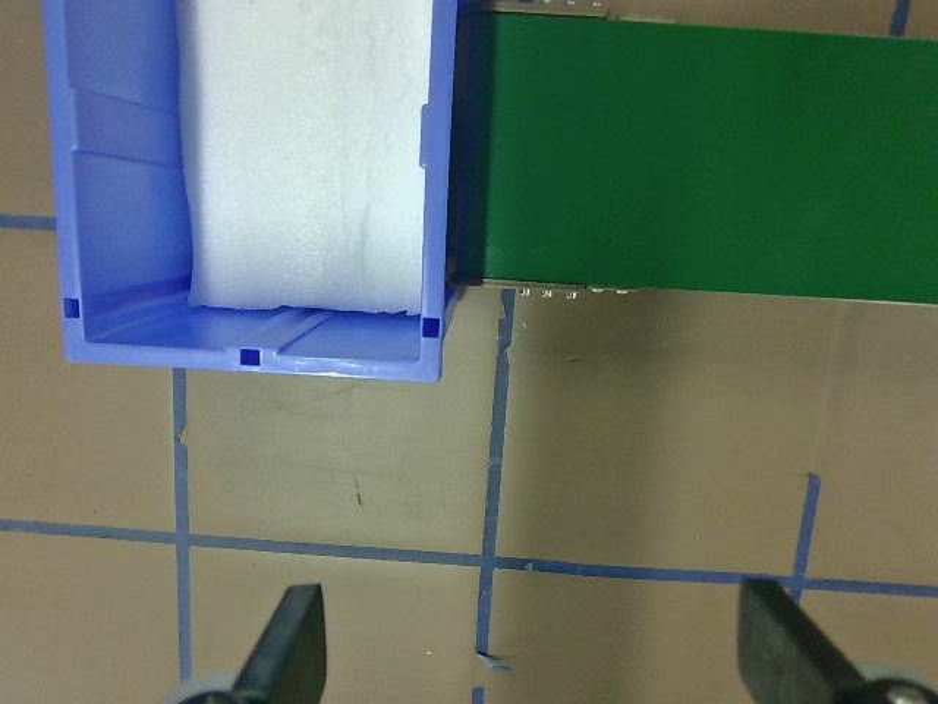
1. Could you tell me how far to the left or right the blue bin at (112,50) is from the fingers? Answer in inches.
It comes to 8.3 in to the left.
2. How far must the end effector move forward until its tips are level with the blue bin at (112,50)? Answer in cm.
23.0 cm forward.
